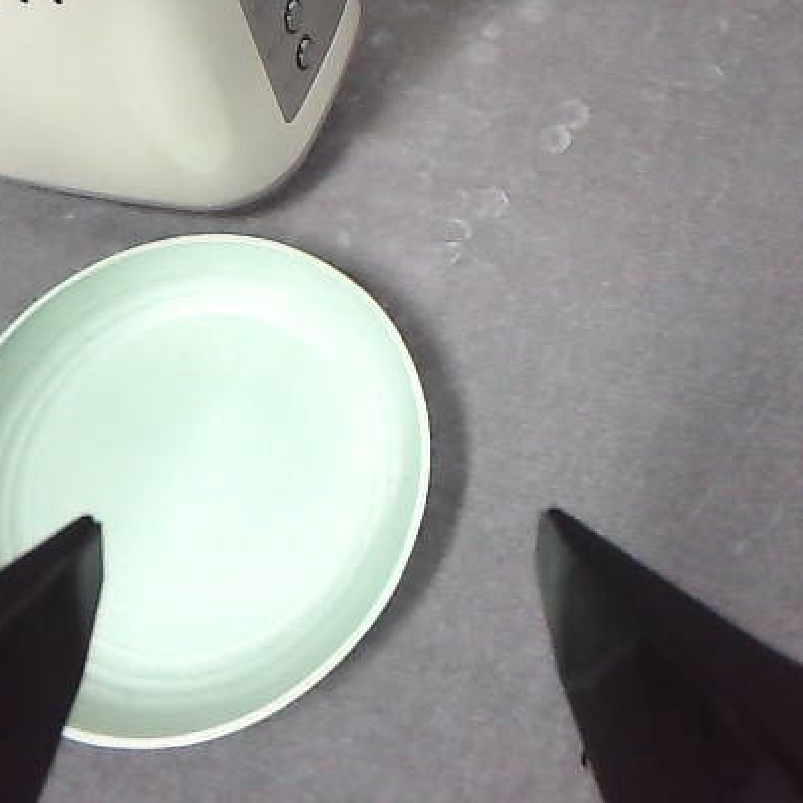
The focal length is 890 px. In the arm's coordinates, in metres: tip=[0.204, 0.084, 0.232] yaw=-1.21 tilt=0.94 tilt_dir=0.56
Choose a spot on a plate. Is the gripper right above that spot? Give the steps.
Plate: pixel (209, 393)
Spot straight below the gripper: (478, 737)
Offset right in the picture ≈ -0.100 m
Offset up in the picture ≈ 0.132 m
Picture right, in the arm's axes = (cos(yaw), sin(yaw)) = (cos(-1.21), sin(-1.21)) = (0.353, -0.936)
Picture up, in the arm's axes = (-sin(yaw), cos(yaw)) = (0.936, 0.353)
Move = offset right * picture right + offset up * picture up = -0.100 * (0.353, -0.936) + 0.132 * (0.936, 0.353) = (0.088, 0.140) m
Target = tip + move = (0.204, 0.084) + (0.088, 0.140) = (0.292, 0.224) m
Distance to move = sqrt(0.088^2 + 0.140^2) = 0.165 m
Lined up (within 0.02 m)? 0.165 >= 0.02, so no
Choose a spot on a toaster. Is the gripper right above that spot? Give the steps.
Toaster: pixel (125, 26)
Spot straight below the gripper: (478, 737)
Offset right in the picture ≈ -0.087 m
Offset up in the picture ≈ 0.203 m
Picture right, in the arm's axes = (cos(yaw), sin(yaw)) = (cos(-1.21), sin(-1.21)) = (0.353, -0.936)
Picture up, in the arm's axes = (-sin(yaw), cos(yaw)) = (0.936, 0.353)
Move = offset right * picture right + offset up * picture up = -0.087 * (0.353, -0.936) + 0.203 * (0.936, 0.353) = (0.159, 0.153) m
Target = tip + move = (0.204, 0.084) + (0.159, 0.153) = (0.363, 0.237) m
Distance to move = sqrt(0.159^2 + 0.153^2) = 0.221 m
Lined up (within 0.02 m)? 0.221 >= 0.02, so no
